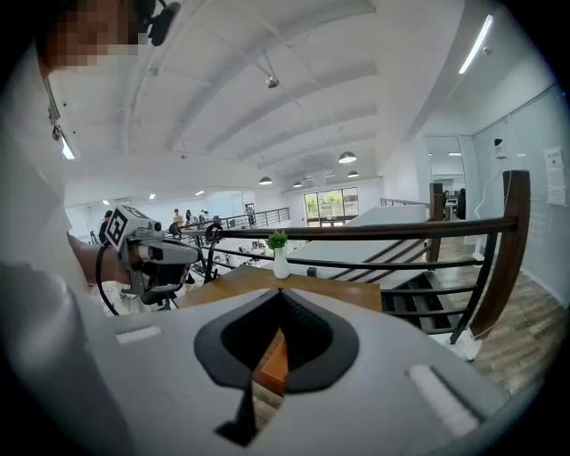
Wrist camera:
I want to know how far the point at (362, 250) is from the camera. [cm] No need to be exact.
202 cm.

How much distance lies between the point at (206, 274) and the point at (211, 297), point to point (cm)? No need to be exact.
41 cm.

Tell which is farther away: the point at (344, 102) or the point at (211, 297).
The point at (344, 102).

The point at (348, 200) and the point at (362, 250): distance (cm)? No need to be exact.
519 cm.

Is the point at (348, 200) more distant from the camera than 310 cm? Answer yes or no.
Yes.

